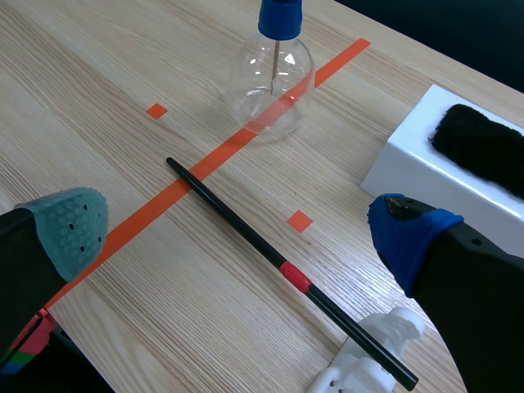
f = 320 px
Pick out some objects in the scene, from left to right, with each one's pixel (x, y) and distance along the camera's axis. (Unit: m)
1. clear glass flask: [271, 84], 0.314 m
2. white plastic holder: [351, 371], 0.224 m
3. black stick: [390, 363], 0.223 m
4. white box: [408, 164], 0.281 m
5. black fuzzy brush: [493, 151], 0.272 m

